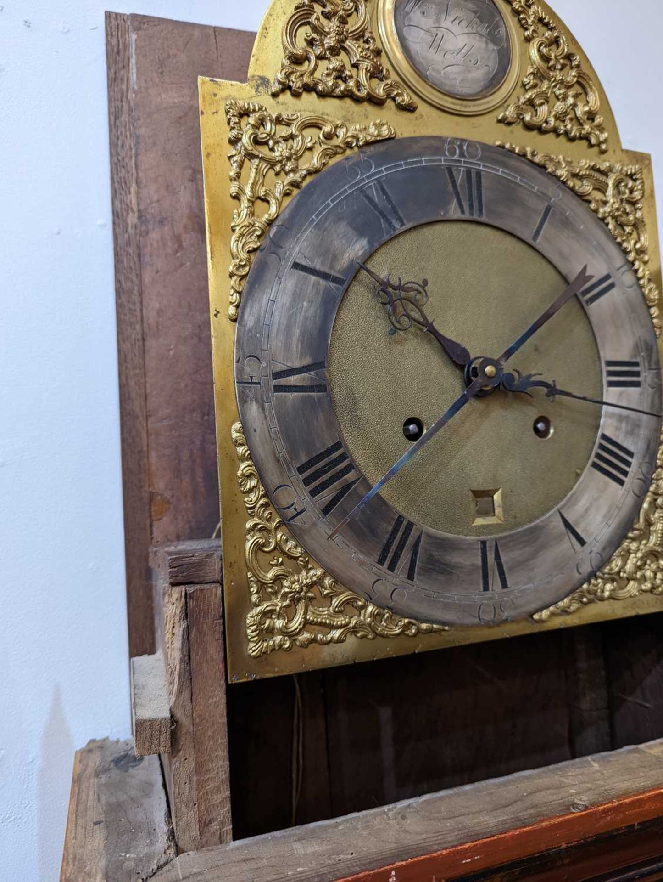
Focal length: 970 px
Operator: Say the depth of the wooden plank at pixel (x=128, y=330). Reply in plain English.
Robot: 580 millimeters, roughly.
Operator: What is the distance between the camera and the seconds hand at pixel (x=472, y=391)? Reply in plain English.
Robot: I'd estimate 527 millimeters.
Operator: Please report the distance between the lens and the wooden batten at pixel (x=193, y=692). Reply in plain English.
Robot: Around 457 millimeters.
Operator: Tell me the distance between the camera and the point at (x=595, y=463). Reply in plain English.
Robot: That's 563 millimeters.
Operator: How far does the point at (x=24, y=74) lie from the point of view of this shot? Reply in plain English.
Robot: Maybe 577 millimeters.
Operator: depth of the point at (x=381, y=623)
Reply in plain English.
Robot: The depth is 501 millimeters.
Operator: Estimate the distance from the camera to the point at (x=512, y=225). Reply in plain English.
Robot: About 556 millimeters.
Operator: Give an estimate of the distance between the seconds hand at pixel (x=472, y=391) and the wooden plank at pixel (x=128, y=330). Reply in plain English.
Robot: Around 209 millimeters, point to point.
